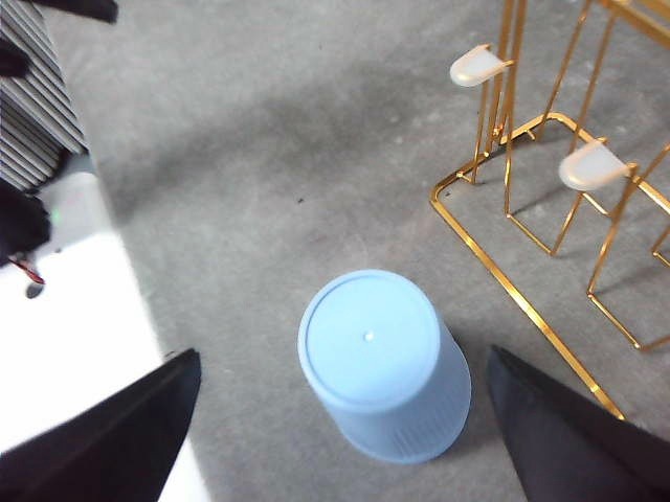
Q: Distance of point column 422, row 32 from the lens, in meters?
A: 0.451 m
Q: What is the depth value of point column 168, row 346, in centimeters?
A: 36.1 cm
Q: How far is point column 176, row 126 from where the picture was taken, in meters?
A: 0.463 m
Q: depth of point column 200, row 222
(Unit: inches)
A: 16.0 in
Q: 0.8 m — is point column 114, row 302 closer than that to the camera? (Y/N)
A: Y
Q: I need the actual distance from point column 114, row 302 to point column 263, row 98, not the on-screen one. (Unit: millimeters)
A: 229 mm
